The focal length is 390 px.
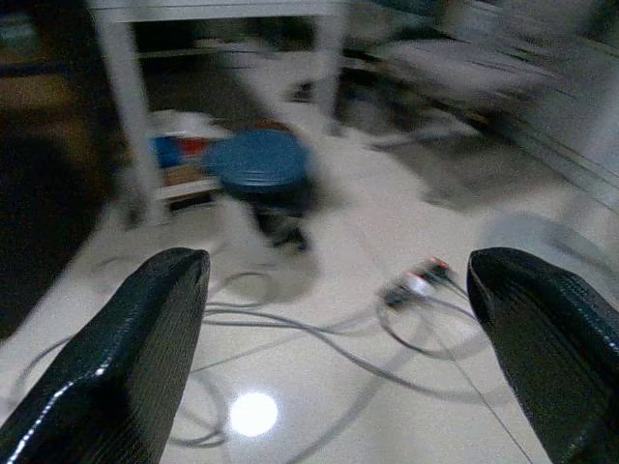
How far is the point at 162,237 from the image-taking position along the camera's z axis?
43.42 inches

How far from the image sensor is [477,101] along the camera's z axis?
3.526 feet

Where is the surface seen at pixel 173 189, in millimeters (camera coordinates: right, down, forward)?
(-375, -109, 1093)

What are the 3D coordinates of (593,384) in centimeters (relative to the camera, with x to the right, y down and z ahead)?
(4.5, 2.5, 6.3)

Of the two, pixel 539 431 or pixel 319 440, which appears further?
pixel 319 440

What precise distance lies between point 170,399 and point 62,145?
1066mm

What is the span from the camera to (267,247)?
983 millimetres

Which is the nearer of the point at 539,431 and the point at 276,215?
the point at 539,431

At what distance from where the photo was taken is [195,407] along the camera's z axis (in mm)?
773

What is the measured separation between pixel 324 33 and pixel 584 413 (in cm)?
105.0

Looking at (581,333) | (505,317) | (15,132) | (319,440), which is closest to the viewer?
(581,333)

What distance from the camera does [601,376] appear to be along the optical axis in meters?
0.063

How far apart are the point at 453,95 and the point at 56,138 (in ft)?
3.297

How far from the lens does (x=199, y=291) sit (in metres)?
0.099

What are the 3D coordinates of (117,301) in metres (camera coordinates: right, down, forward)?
(-0.034, 0.013, 0.070)

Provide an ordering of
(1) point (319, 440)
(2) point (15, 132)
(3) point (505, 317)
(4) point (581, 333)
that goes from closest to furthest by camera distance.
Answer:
(4) point (581, 333) → (3) point (505, 317) → (1) point (319, 440) → (2) point (15, 132)

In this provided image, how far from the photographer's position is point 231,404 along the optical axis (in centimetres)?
78.0

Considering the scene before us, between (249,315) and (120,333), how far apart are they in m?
0.898

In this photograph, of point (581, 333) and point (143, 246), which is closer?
point (581, 333)

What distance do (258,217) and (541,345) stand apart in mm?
842

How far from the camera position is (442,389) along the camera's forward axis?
32.50 inches

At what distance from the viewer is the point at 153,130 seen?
3.706ft

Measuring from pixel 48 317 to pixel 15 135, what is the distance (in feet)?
1.379
